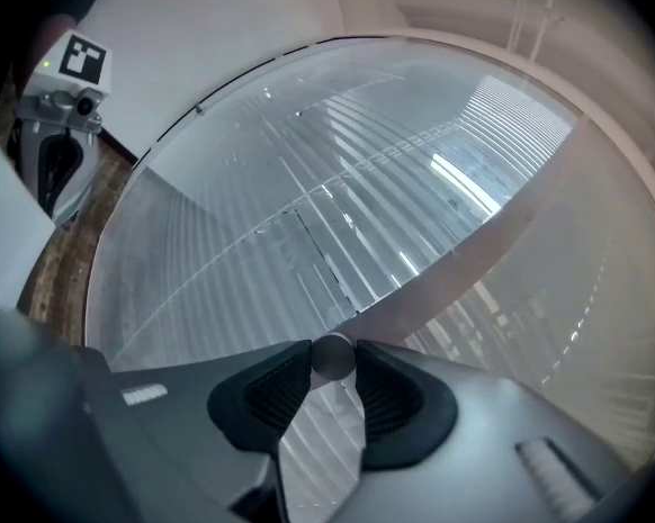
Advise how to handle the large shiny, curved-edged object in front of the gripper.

Move it slowly and avoid knocking or scratching its glossy surface.

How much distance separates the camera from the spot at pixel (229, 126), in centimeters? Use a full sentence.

The distance from the camera to the spot at pixel (229, 126) is 38.5 centimeters.

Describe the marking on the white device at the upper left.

A black-and-white square marker

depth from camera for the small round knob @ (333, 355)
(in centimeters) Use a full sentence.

From the lens, the small round knob @ (333, 355) is about 10.1 centimeters away.

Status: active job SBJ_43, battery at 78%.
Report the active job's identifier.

SBJ_43

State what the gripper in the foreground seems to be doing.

Gripping a small round grey part

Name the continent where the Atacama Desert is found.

The Atacama Desert is in South America.

